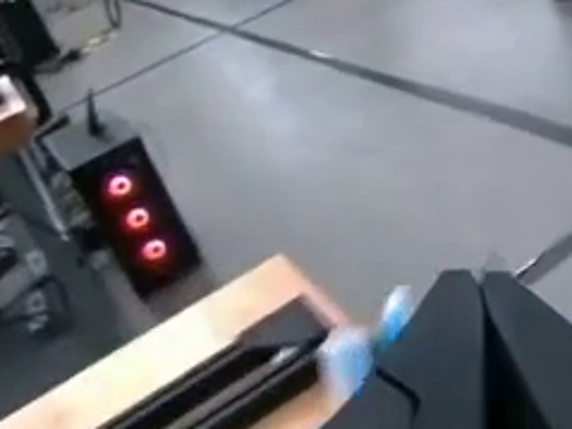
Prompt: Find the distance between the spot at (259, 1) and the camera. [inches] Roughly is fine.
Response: Its depth is about 212 in.

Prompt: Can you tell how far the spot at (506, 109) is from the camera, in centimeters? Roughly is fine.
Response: It's roughly 271 cm from the lens.

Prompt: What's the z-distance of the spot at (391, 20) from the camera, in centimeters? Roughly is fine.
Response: Around 405 cm.

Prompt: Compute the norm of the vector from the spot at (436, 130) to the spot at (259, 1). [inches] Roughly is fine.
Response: Somewhere around 115 in.

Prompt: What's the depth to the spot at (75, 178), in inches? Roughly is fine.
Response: 94 in, roughly.

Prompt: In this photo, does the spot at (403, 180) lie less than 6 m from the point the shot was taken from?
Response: Yep

